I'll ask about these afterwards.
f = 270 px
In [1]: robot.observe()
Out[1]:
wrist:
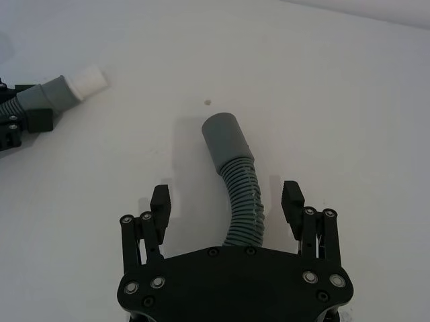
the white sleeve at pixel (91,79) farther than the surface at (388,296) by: 2.5 inches.
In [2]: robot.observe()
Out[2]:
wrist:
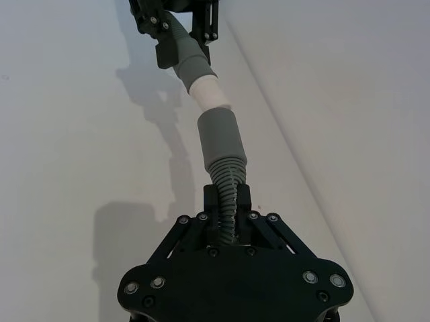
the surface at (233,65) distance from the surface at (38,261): 18.5 inches.
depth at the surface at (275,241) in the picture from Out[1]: 6.6 inches.
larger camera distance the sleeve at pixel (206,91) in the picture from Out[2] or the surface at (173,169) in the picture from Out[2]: The surface at (173,169) in the picture from Out[2].
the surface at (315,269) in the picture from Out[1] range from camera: 4.3 inches.
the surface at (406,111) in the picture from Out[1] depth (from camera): 8.0 inches.
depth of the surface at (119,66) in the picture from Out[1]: 9.2 inches.
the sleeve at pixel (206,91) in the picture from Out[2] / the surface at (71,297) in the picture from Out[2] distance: 7.4 inches.
